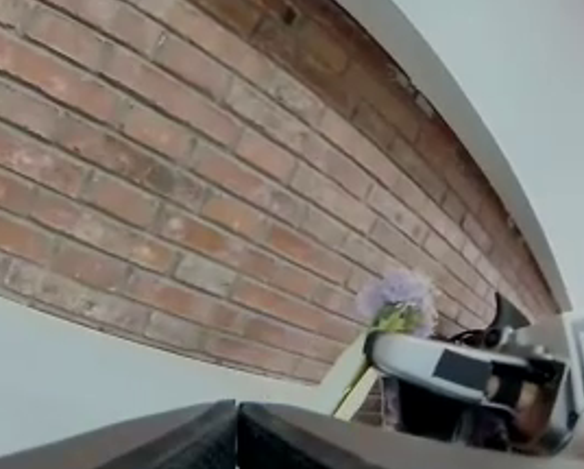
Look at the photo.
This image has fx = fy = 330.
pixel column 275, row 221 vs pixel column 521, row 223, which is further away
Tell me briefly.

Looks like pixel column 521, row 223.

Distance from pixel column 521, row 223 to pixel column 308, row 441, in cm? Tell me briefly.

roughly 115.6 centimeters

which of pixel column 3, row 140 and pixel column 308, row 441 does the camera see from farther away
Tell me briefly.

Pixel column 3, row 140.

